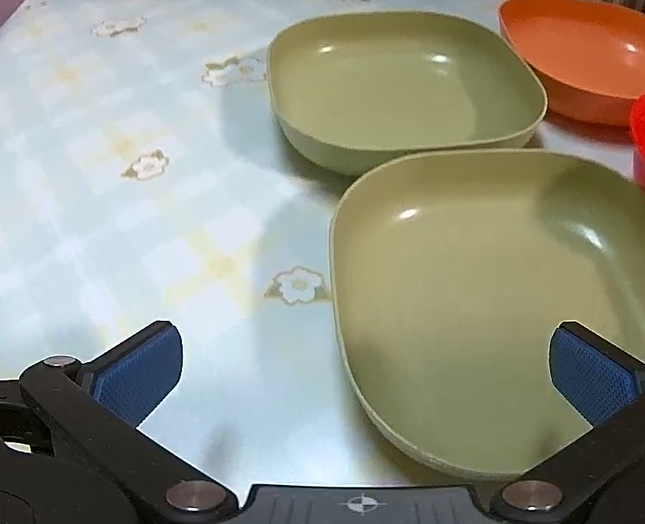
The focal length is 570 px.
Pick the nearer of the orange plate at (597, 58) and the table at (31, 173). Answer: The table
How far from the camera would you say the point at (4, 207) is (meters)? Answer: About 0.279 m
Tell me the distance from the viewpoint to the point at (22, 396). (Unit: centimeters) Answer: About 9.0 cm
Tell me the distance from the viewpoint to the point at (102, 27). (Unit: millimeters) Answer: About 414 mm
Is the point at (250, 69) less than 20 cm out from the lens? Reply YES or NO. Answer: NO
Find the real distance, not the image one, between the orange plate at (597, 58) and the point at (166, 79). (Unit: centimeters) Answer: About 30.7 cm
